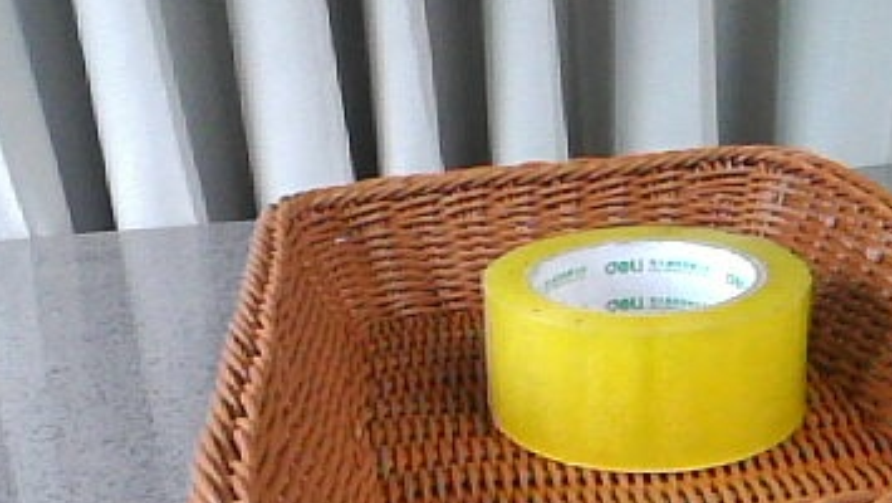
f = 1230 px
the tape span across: 0.103 m
